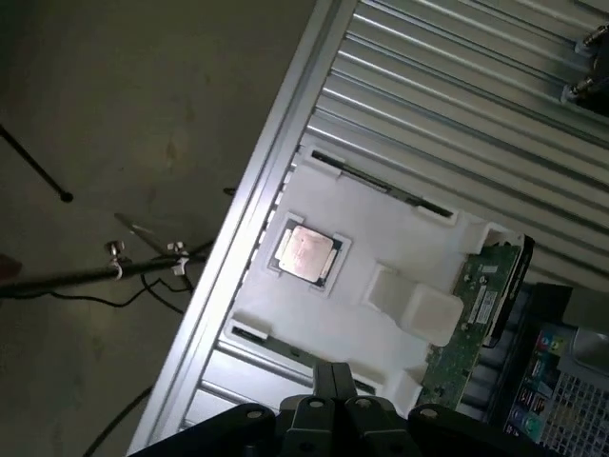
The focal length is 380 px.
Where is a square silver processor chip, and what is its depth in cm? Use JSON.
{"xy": [305, 252], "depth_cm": 33.1}
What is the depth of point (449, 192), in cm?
35.7
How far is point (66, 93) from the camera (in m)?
1.228
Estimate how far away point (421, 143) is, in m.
0.358
